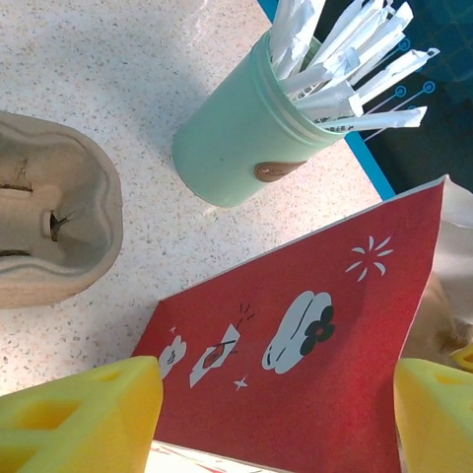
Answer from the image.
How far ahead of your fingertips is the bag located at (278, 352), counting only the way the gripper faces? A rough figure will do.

3 centimetres

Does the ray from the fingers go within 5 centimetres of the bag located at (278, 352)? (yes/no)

yes

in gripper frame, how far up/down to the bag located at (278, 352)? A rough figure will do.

down 2 centimetres

